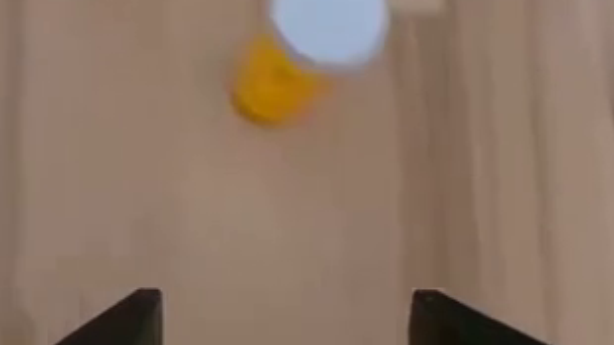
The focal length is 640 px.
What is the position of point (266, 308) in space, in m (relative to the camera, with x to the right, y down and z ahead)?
(-0.012, 0.040, 0.187)

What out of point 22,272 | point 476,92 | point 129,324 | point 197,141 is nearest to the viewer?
point 129,324

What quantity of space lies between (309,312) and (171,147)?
0.063 metres

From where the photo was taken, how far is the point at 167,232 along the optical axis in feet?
0.599

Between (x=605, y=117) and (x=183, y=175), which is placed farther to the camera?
(x=605, y=117)

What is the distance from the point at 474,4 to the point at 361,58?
9.9cm

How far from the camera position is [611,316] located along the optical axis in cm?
21.7

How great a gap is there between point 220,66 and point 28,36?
0.187 feet

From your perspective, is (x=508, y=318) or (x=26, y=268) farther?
(x=508, y=318)

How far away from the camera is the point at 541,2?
23.2 centimetres

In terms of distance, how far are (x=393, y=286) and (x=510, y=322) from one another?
0.132 feet

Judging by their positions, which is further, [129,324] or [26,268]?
[26,268]

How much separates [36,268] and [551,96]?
17.4 cm

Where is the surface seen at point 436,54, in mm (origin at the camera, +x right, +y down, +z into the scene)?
(41, -38, 217)

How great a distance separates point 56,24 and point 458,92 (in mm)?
128

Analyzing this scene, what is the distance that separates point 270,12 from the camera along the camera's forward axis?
0.137 meters

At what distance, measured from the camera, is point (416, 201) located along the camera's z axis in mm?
206

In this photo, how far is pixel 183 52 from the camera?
0.635 feet

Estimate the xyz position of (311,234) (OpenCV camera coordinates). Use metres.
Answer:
(0.001, 0.019, 0.195)

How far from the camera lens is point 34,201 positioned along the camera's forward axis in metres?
0.174

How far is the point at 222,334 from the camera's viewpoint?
0.596ft

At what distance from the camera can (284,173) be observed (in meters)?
0.196

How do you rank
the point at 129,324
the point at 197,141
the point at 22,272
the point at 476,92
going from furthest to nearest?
the point at 476,92
the point at 197,141
the point at 22,272
the point at 129,324
